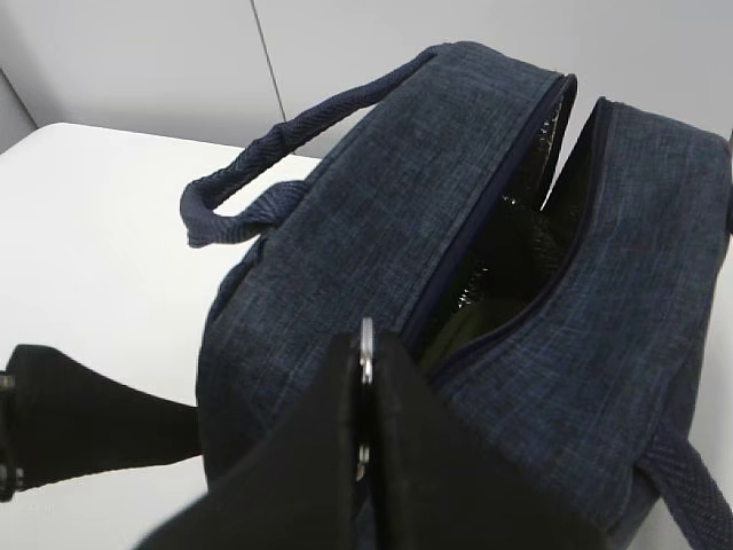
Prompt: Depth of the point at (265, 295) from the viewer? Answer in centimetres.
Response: 14.8 cm

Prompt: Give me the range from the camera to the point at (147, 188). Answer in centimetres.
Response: 58.3 cm

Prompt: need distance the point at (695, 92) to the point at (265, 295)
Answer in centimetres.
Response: 44.0 cm

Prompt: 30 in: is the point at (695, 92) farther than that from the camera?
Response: no

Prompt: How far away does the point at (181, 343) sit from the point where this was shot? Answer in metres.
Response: 0.424 m

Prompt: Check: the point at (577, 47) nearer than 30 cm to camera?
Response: no

